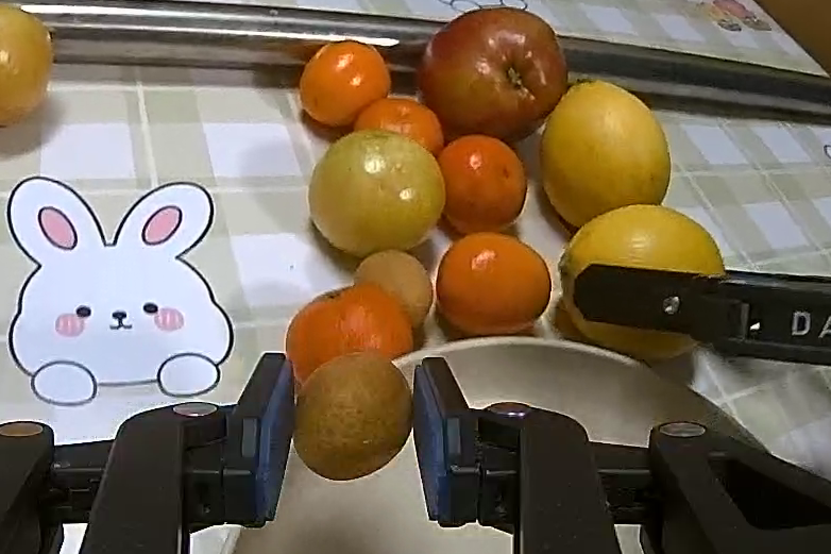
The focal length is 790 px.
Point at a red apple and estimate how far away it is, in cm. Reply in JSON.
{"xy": [490, 73], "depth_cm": 31.1}
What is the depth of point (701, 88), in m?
0.423
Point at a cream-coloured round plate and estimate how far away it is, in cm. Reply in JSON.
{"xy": [360, 538], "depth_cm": 19.9}
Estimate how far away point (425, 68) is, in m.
0.327
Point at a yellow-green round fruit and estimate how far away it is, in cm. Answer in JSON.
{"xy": [377, 188], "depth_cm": 26.5}
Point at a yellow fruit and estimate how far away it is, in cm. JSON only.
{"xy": [603, 140], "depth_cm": 29.7}
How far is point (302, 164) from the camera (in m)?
0.315
